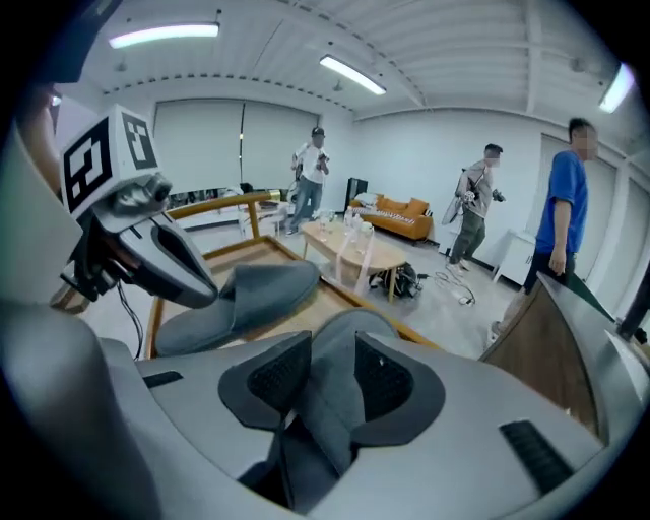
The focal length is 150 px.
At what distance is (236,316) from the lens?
171mm

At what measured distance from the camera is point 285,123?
2561mm

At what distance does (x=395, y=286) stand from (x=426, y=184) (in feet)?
8.077

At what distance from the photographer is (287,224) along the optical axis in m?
2.899

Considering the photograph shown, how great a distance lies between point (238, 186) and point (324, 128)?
2.329 m

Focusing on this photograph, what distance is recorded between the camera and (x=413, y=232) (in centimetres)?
240.1

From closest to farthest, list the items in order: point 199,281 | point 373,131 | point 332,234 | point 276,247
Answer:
point 199,281 → point 276,247 → point 332,234 → point 373,131

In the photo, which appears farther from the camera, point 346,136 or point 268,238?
point 346,136

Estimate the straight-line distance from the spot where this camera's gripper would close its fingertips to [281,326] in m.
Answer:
0.114

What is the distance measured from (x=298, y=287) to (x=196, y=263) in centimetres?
13.9

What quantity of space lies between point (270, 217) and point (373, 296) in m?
2.015

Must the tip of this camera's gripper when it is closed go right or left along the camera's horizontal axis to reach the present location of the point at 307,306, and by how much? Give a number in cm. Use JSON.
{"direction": "left", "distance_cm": 3.3}

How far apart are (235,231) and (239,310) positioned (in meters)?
2.876

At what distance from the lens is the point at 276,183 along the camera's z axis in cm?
311.8

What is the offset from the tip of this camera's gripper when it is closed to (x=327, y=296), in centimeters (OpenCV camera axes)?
(-0.3, 0.6, 13.8)

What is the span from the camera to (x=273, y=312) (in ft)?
0.647

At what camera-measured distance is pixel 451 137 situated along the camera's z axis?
1.847 metres

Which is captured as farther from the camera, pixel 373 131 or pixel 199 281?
pixel 373 131

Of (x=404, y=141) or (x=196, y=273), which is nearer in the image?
(x=196, y=273)

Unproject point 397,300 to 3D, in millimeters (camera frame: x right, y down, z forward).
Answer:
(552, 349, 1247)

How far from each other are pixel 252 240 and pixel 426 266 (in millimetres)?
2038

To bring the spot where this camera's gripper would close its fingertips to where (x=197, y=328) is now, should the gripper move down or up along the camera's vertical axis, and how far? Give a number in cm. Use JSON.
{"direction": "down", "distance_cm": 3.9}

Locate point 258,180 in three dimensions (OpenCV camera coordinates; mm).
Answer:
(-1596, -1692, 2868)

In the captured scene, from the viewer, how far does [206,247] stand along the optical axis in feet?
6.067

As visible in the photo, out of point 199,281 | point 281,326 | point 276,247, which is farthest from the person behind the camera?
point 276,247

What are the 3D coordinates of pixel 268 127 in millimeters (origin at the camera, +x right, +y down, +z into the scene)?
(-1331, -2717, 2438)

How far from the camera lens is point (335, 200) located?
13.025ft
